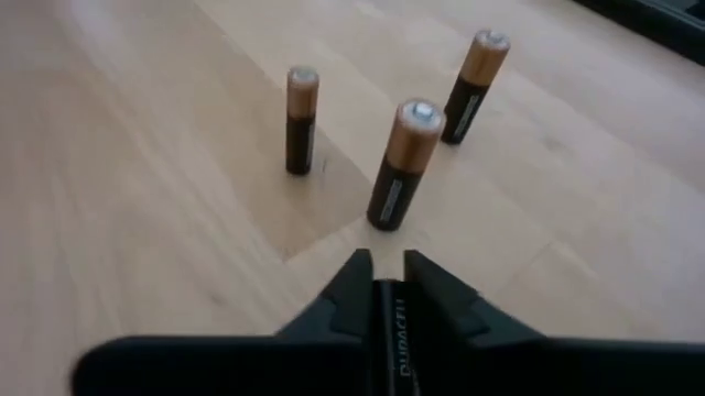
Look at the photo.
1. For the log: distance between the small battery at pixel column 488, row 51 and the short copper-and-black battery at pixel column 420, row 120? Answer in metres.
Roughly 0.058 m in a straight line.
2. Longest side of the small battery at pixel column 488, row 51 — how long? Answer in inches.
Probably 1.9 in.
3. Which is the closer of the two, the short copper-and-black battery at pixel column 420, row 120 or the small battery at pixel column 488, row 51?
The short copper-and-black battery, by the look of it.
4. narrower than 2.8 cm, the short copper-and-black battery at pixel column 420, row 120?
Yep.
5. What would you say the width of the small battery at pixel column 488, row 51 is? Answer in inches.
0.5 in or so.
